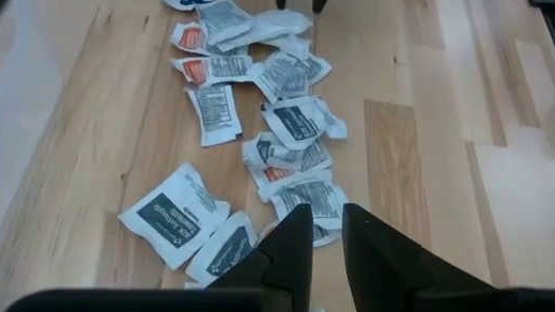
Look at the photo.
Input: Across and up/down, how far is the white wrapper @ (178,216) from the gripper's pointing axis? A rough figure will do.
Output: The gripper should go 8 cm left and 5 cm down.
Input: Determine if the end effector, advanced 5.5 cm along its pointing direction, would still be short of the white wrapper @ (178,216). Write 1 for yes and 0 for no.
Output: 1
